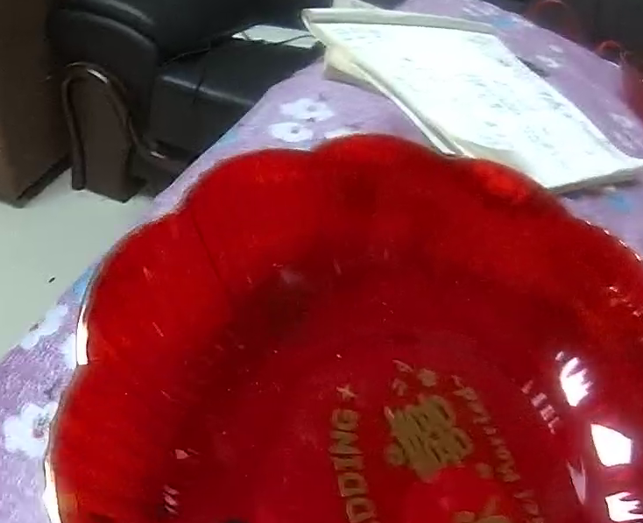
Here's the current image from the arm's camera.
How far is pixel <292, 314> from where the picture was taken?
Approximately 6.4 inches.
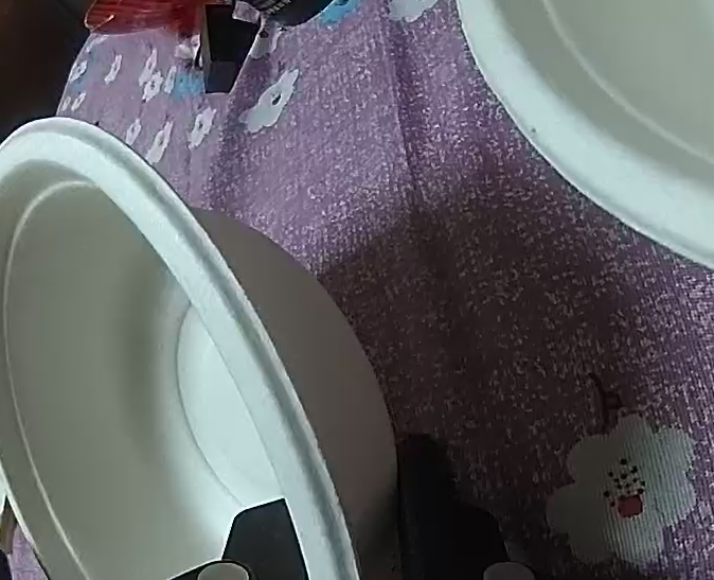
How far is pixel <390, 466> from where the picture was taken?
Approximately 4.0 inches.
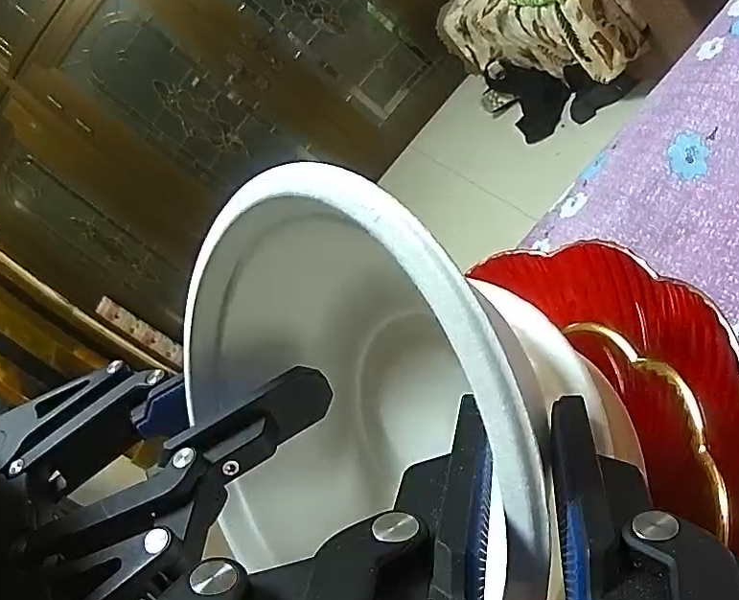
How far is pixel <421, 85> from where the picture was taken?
Approximately 116.6 inches.
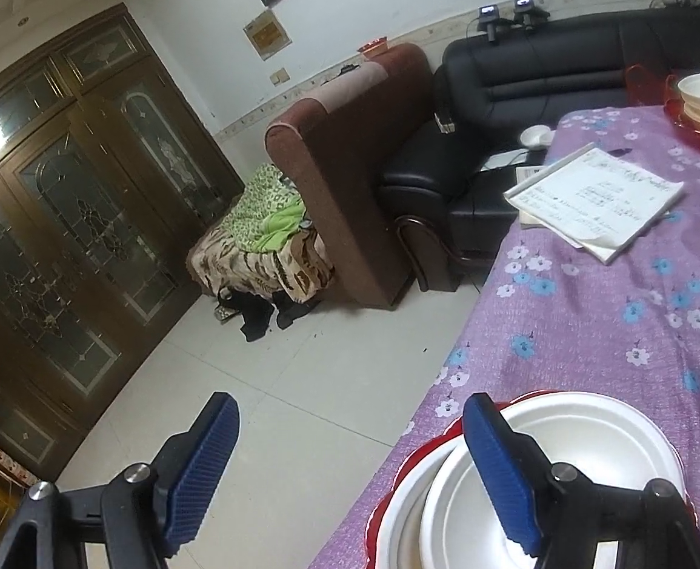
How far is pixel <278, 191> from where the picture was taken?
Approximately 73.1 inches.
